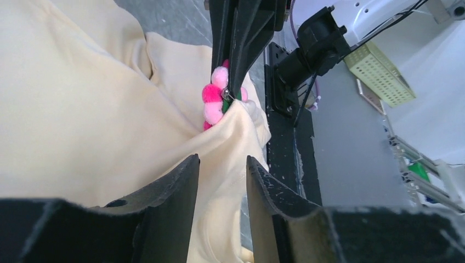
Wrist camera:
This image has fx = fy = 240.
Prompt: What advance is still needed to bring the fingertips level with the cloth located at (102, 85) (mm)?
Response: I'd say 126 millimeters.

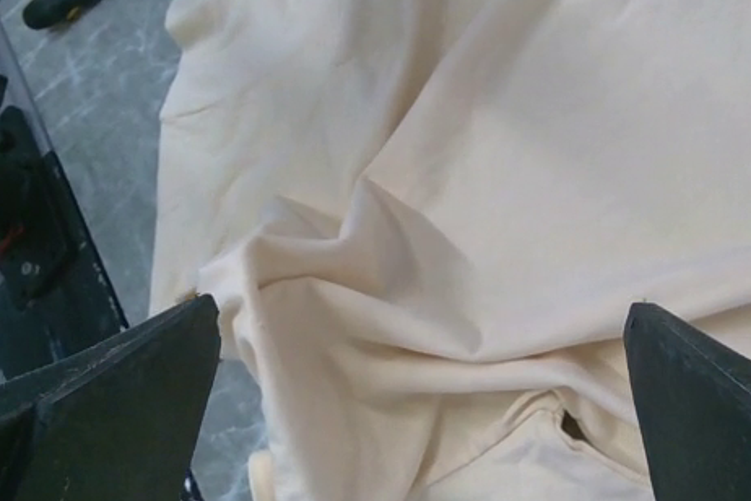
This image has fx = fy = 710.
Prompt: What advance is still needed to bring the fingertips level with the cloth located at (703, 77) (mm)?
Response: I'd say 175 millimeters.

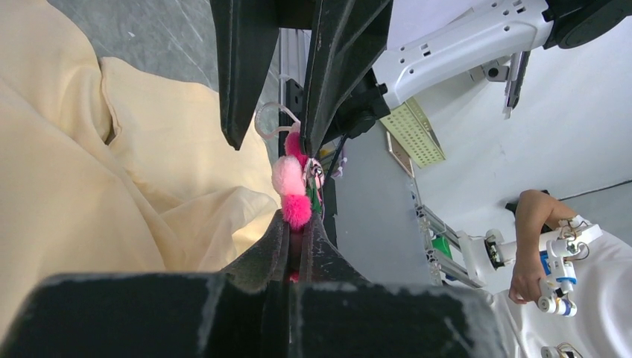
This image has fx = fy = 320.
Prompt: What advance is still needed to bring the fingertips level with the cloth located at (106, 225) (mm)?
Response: I'd say 32 millimeters.

